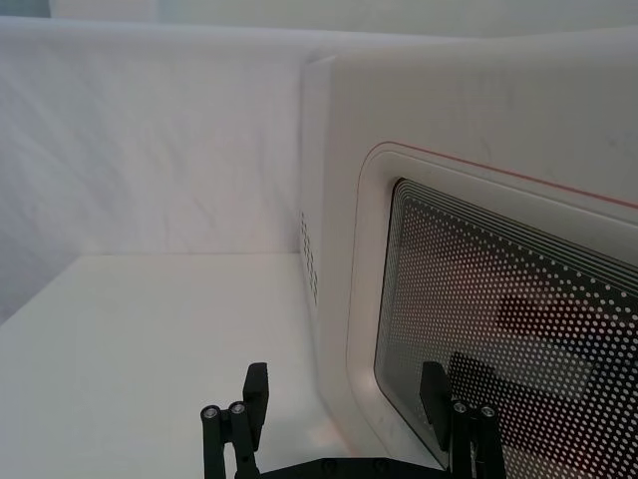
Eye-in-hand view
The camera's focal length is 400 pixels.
Need to know how much deeper the surface at (x=179, y=105) is than the surface at (x=123, y=328). Report lengths in m. ~0.085 metres.
From the surface at (x=142, y=418), how far is the surface at (x=123, y=328) (m)? ~0.124 metres.
How far off is the surface at (x=300, y=68) from whoever took this picture (m)? ~0.481 metres.
Between the surface at (x=142, y=418) and the surface at (x=233, y=64), which is at greater depth? The surface at (x=233, y=64).
